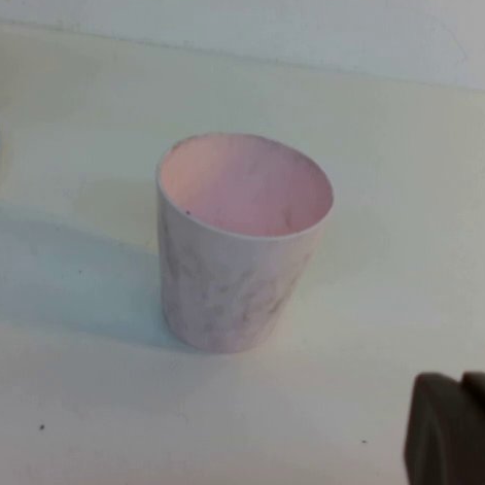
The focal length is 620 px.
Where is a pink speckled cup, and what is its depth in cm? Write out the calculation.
Location: (245, 201)
Edges: (245, 135), (245, 349)
Span in the image = 349 - 135 = 214 px
Actual span ~ 10.6 cm
Depth = focal length * actual span / span in the image = 620 * 10.6 / 214 = 30.7 cm
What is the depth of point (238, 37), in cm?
57.7
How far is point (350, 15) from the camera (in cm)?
56.1
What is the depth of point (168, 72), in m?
0.543
